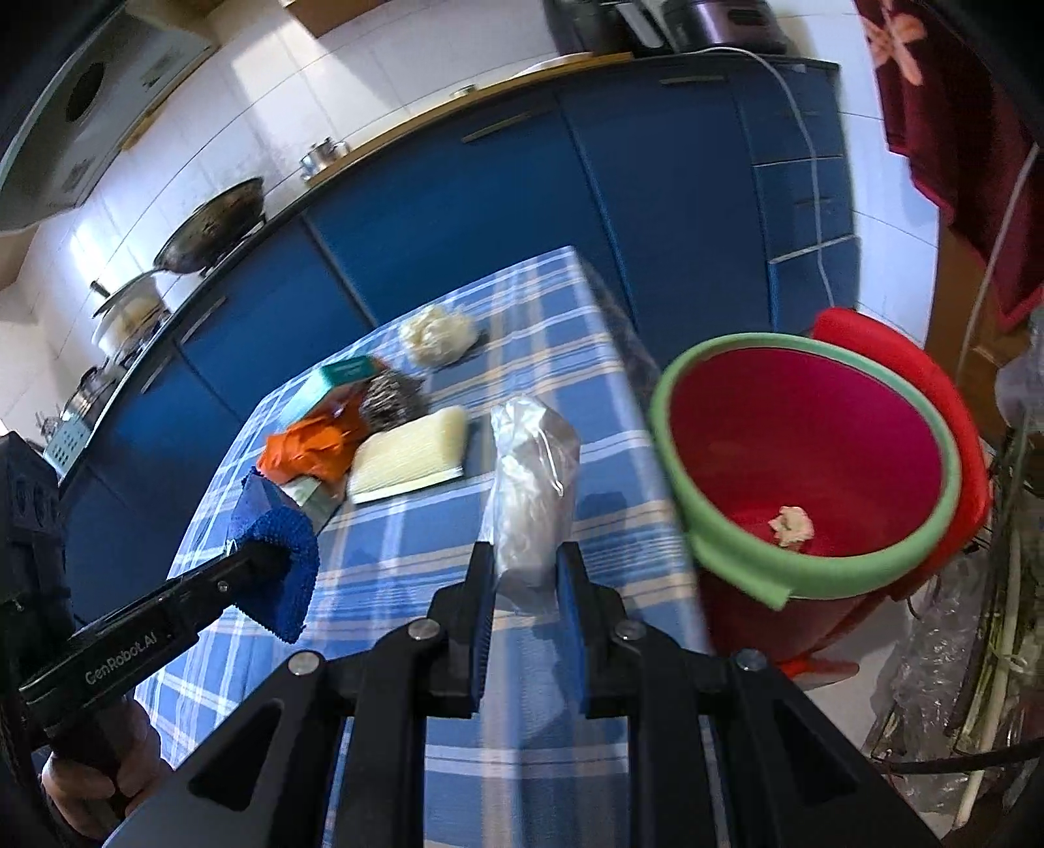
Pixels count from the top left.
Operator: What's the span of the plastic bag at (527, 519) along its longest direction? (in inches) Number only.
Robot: 2.9
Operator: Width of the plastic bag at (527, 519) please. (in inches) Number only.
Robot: 1.1
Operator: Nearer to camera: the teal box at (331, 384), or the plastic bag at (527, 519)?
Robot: plastic bag
